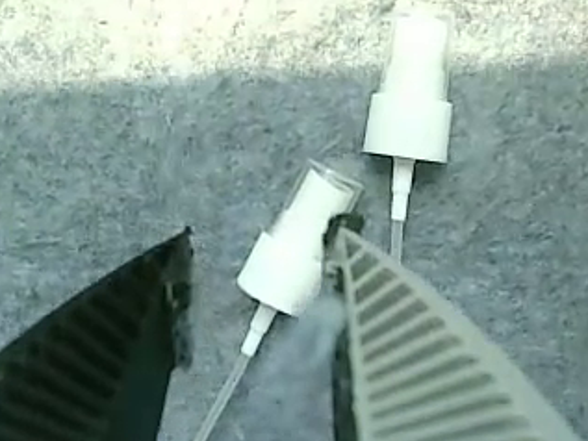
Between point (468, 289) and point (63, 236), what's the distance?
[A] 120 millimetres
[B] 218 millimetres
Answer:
A
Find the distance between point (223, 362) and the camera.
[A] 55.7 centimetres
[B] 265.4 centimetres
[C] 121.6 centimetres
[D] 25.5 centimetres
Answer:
D
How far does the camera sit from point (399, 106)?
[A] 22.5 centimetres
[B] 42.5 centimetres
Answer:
A
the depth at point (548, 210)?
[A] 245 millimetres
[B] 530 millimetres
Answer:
A
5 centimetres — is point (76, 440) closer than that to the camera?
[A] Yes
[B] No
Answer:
B
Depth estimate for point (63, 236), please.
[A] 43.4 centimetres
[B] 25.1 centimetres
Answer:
B
